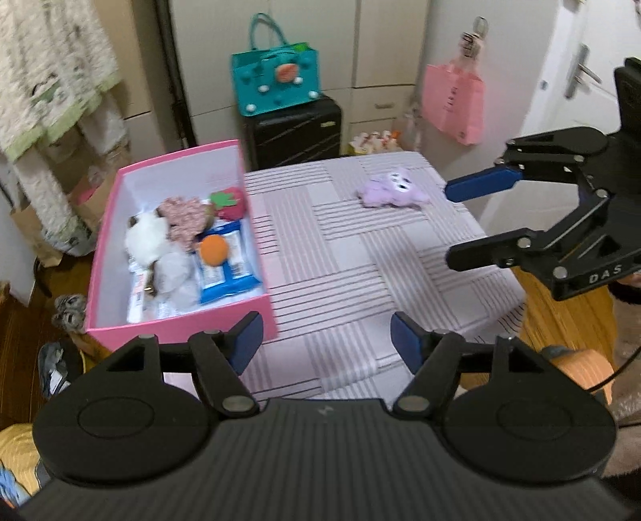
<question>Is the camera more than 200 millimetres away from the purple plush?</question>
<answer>yes</answer>
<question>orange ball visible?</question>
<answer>yes</answer>
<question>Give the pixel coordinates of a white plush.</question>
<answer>146,241</answer>
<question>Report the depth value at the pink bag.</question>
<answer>984 millimetres</answer>
